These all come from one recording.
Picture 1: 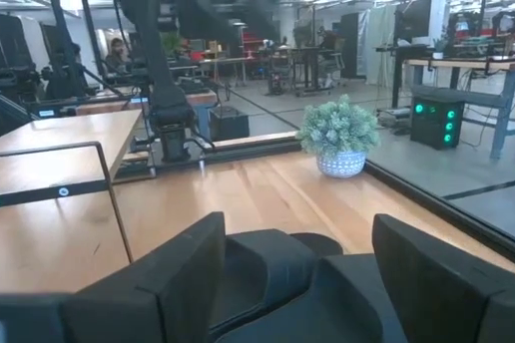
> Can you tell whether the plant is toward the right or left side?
Right.
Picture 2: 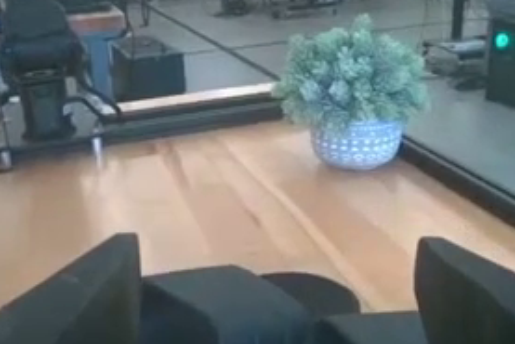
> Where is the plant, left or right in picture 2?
Right.
